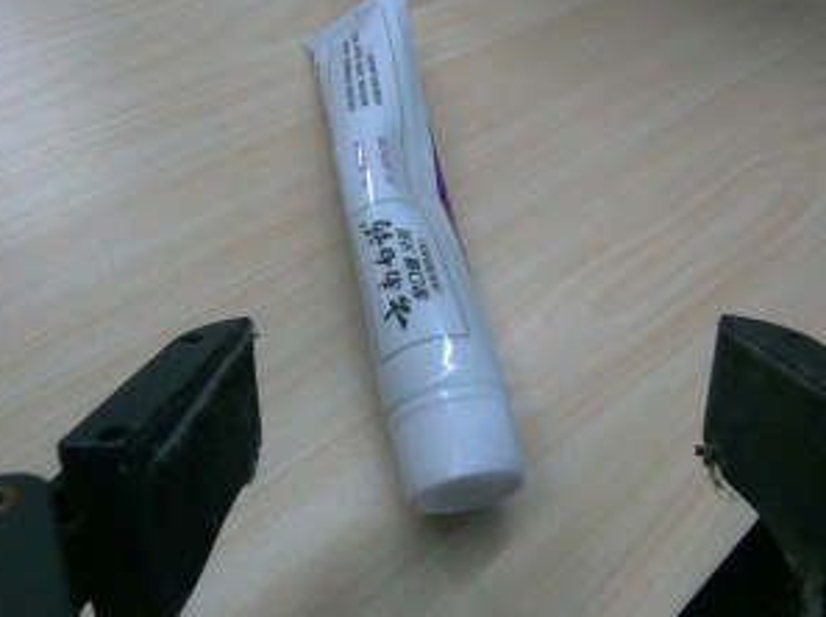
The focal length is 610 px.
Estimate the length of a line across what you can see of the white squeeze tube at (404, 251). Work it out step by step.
Real span ≈ 2.8 cm
Endpoints: (357, 264), (457, 238)
Span in the image = √((457 - 357)² + (264 - 238)²) = 103 px
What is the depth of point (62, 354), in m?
0.156
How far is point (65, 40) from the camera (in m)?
0.235
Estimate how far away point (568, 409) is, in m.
0.162
